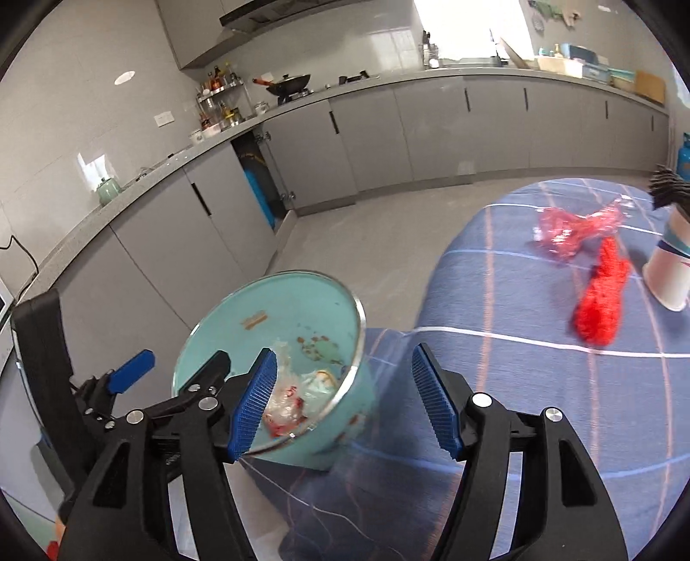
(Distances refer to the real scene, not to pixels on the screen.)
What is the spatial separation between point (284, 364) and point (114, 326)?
0.53 m

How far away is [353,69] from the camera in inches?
59.80

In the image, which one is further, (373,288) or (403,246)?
(403,246)

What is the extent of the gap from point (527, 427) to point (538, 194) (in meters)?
0.32

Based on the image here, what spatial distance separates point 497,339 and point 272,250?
1.37 m

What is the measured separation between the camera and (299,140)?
4.791ft

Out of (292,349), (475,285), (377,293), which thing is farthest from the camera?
(377,293)

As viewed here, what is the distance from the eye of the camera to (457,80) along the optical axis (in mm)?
1090

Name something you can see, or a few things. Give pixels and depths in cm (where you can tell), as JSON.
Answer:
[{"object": "blue checked tablecloth", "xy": [518, 389], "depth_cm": 12.8}, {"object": "white paper cup", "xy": [673, 268]}, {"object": "red plastic bag", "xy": [574, 229]}]

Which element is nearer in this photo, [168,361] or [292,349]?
[292,349]

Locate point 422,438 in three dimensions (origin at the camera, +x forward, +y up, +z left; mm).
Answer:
(129, -89, -46)

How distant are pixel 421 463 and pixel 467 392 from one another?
0.07 m

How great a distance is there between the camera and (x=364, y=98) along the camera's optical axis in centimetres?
125.7

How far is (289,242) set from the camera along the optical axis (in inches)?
64.33

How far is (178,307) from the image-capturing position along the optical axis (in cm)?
74.0

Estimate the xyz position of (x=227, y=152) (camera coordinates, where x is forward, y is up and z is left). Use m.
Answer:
(1.055, 0.608, 0.531)

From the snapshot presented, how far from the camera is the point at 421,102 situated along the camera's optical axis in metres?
1.23

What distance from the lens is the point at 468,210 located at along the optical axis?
135.3cm
